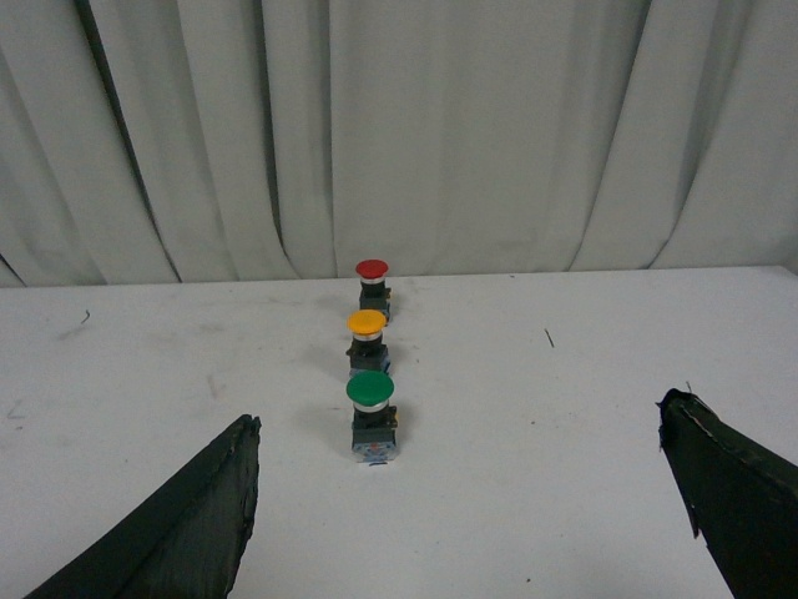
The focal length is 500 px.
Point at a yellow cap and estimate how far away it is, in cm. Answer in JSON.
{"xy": [364, 321], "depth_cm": 48.5}
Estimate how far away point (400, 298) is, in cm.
66.8
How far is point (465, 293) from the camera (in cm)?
67.7
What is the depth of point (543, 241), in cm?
68.3
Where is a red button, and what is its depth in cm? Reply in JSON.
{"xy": [369, 268], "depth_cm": 58.1}
